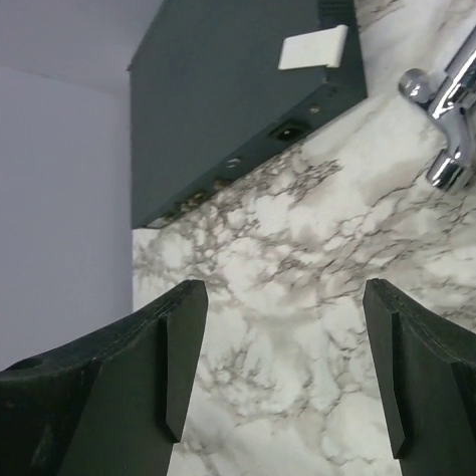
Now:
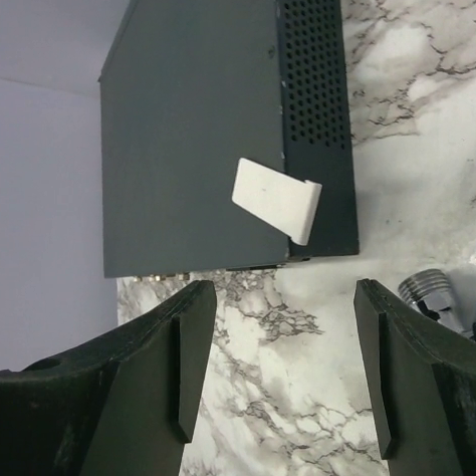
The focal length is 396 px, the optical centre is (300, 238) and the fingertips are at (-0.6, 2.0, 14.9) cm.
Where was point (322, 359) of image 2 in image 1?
[343, 186]
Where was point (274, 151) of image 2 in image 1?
[312, 22]
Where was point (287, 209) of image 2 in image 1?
[324, 48]
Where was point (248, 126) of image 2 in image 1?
[290, 18]
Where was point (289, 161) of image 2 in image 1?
[324, 23]
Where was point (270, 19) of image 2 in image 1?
out of view
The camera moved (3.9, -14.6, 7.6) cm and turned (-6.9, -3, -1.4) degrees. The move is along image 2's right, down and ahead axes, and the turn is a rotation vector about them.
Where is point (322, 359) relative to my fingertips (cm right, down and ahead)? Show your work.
Match in image 1: (343, 186)
Lens distortion: small
Without the rotation = (343, 186) rotated by (6.9, 3, 1.4) degrees = (367, 137)
Parallax in y = 137 − 359 = -222 px
Pixels from centre = 137 − 238 = -101 px
Depth = (focal length × move down − pixels from centre × move ahead) / parallax = (396 × (-14.6) − (-101) × 7.6) / (-222) = (-5781.6 − (-767.6)) / (-222) = -5014 / (-222) = 22.6 cm
Right of the camera = (x − centre x) × depth / focal length = (322 − 300) × 22.6 / 396 = 1.3 cm
Down from the camera = (y − centre y) × depth / focal length = (359 − 238) × 22.6 / 396 = 6.9 cm
From the fingertips = (right, down, depth) − fingertips = (1.3, 6.9, 22.6) − (-0.6, 2.0, 14.9) = (1.9, 4.9, 7.7) cm
Between the fingers? no
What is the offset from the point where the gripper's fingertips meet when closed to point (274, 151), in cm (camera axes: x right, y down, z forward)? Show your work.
Match in image 1: (312, 22)
Lens distortion: small
Without the rotation = (312, 22) rotated by (6.9, 3, 1.4) degrees = (341, -45)
Parallax in y = -45 − 151 = -196 px
Pixels from centre = -45 − 238 = -283 px
Depth = (focal length × move down − pixels from centre × move ahead) / parallax = (396 × (-14.6) − (-283) × 7.6) / (-196) = (-5781.6 − (-2150.8)) / (-196) = -3630.8 / (-196) = 18.5 cm
Right of the camera = (x − centre x) × depth / focal length = (274 − 300) × 18.5 / 396 = -1.2 cm
Down from the camera = (y − centre y) × depth / focal length = (151 − 238) × 18.5 / 396 = -4.1 cm
From the fingertips = (right, down, depth) − fingertips = (-1.2, -4.1, 18.5) − (-0.6, 2.0, 14.9) = (-0.6, -6.1, 3.6) cm
Between the fingers? no
